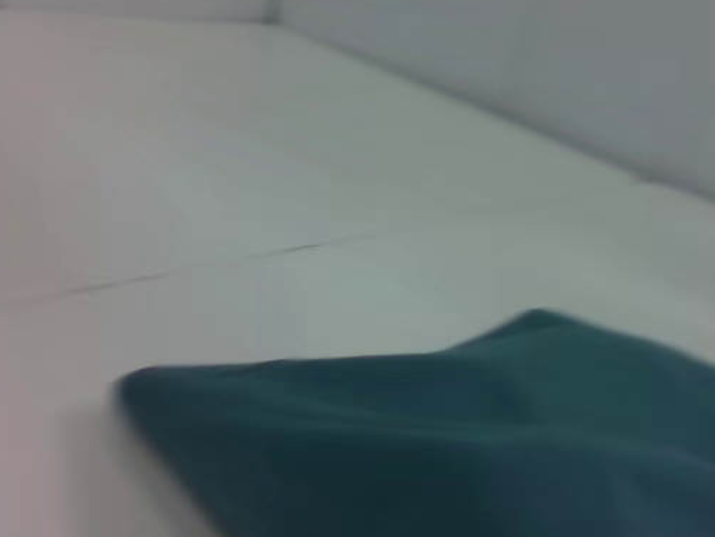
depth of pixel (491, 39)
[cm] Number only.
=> 96.8
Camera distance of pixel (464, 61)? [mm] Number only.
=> 995
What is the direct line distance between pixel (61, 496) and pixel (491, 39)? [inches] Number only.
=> 31.1
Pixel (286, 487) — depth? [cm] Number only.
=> 30.8
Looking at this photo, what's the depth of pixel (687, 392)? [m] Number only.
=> 0.416
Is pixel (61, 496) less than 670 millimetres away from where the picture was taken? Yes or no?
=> yes
